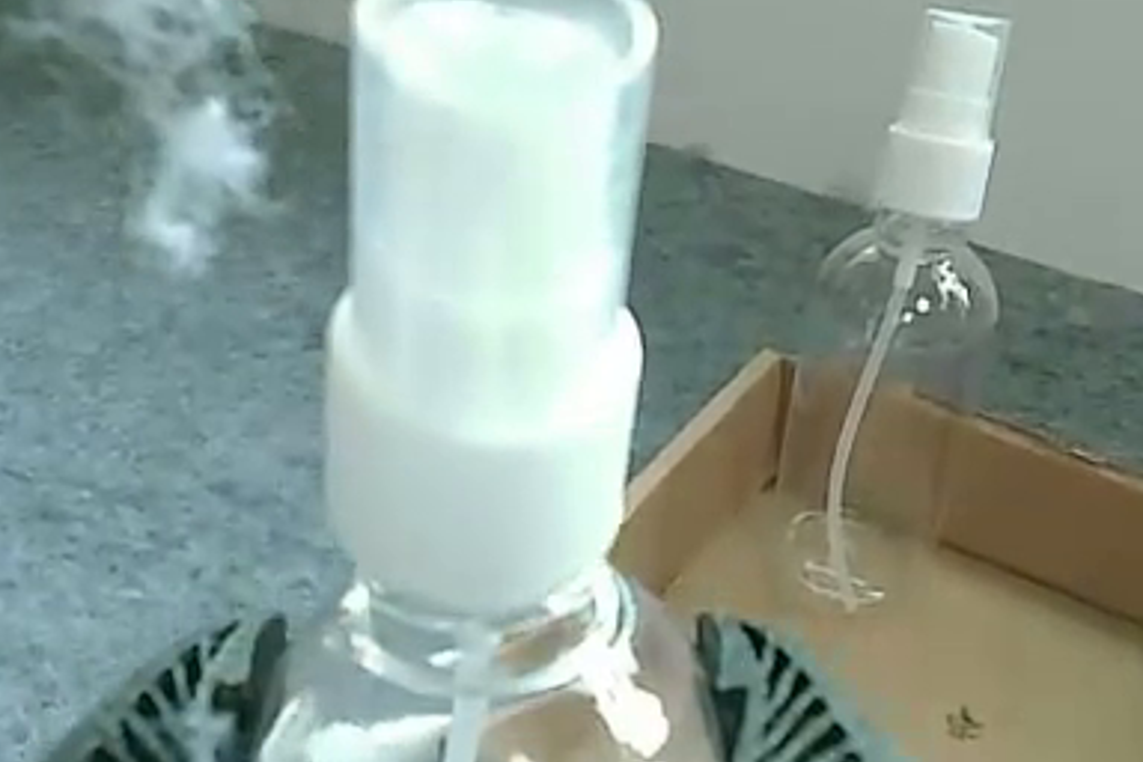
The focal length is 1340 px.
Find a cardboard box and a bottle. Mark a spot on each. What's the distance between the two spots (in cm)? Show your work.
Cardboard box: at (1132, 677), depth ≈ 32.0 cm
Bottle: at (900, 319), depth ≈ 29.3 cm
Gap in the image plane ≈ 10.4 cm
Depth gap = 32.0 − 29.3 = 2.7 cm
Straight-line distance = √(gap in the image plane² + depth gap²) = √(10.4² + 2.7²) = 10.7 cm
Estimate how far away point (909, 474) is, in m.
0.31
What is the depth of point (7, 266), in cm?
45.4
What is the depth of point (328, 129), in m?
0.55
